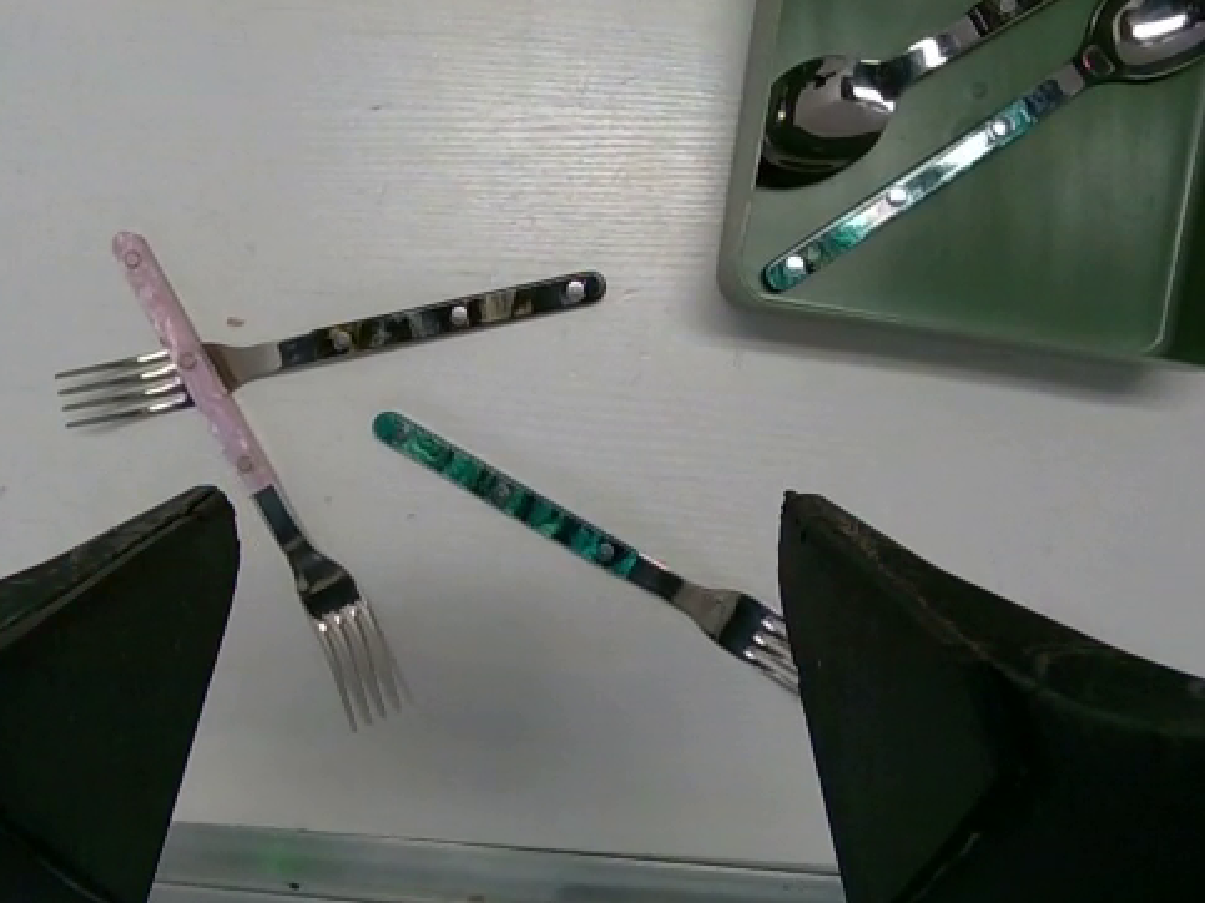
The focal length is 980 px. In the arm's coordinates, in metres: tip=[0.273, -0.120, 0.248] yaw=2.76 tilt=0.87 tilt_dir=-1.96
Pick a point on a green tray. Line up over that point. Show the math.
Green tray: at (1131, 233)
Where the gripper would land: (525, 438)
Error right in the picture ≈ 0.236 m
Error up in the picture ≈ 0.082 m
Picture right, in the arm's axes = (cos(yaw), sin(yaw)) = (cos(2.76), sin(2.76)) = (-0.928, 0.372)
Picture up, in the arm's axes = (-sin(yaw), cos(yaw)) = (-0.372, -0.928)
Move = error right · picture right + error up · picture up = 0.236 · (-0.928, 0.372) + 0.082 · (-0.372, -0.928) = (-0.250, 0.012) m
Target = tip + move = (0.273, -0.120) + (-0.250, 0.012) = (0.023, -0.108) m
Distance to move = √((-0.250)² + 0.012²) = 0.250 m
Lined up before the move (within 0.02 m)? 0.250 ≥ 0.02, so no
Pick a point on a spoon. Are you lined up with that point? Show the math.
Spoon: at (1181, 6)
Where the gripper would land: (525, 438)
Error right in the picture ≈ 0.236 m
Error up in the picture ≈ 0.158 m
Picture right, in the arm's axes = (cos(yaw), sin(yaw)) = (cos(2.76), sin(2.76)) = (-0.928, 0.372)
Picture up, in the arm's axes = (-sin(yaw), cos(yaw)) = (-0.372, -0.928)
Move = error right · picture right + error up · picture up = 0.236 · (-0.928, 0.372) + 0.158 · (-0.372, -0.928) = (-0.278, -0.059) m
Target = tip + move = (0.273, -0.120) + (-0.278, -0.059) = (-0.005, -0.179) m
Distance to move = √((-0.278)² + (-0.059)²) = 0.284 m
Lined up (within 0.02 m)? 0.284 ≥ 0.02, so no
